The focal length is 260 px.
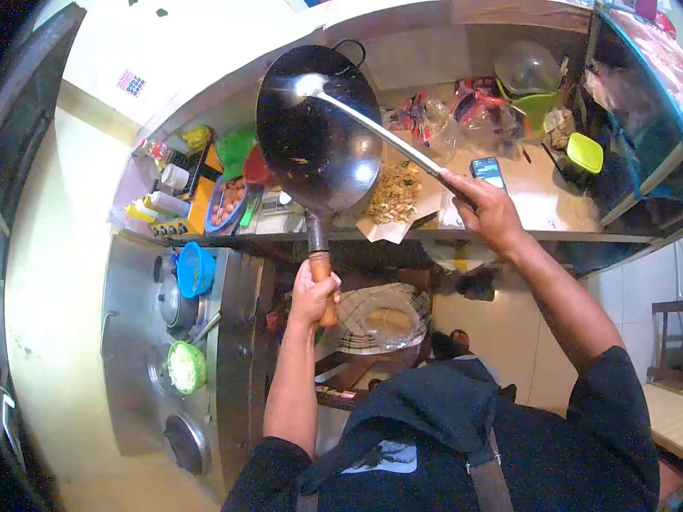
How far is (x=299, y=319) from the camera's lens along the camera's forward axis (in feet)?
1.392

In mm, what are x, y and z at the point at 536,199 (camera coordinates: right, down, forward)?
(490, -146, 523)

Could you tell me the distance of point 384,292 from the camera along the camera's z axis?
39.16 inches

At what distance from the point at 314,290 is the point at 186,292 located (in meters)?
0.831

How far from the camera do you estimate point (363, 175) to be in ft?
1.957

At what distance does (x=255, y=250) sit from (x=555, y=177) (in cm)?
112.1

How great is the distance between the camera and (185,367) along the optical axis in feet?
2.804

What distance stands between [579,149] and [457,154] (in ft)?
1.106

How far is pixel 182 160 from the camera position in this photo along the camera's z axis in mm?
934

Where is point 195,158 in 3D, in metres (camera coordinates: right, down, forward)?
(-0.634, -0.413, 0.951)

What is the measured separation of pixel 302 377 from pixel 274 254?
0.885 meters

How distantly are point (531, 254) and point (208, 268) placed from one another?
1.059 metres

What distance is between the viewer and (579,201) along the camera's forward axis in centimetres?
46.8

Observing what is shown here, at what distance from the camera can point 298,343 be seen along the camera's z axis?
425mm

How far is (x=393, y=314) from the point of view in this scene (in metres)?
0.959

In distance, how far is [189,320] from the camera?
999 mm

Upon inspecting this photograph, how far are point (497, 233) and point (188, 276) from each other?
3.567ft

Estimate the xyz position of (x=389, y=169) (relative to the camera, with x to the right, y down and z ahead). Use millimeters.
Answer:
(135, -248, 717)
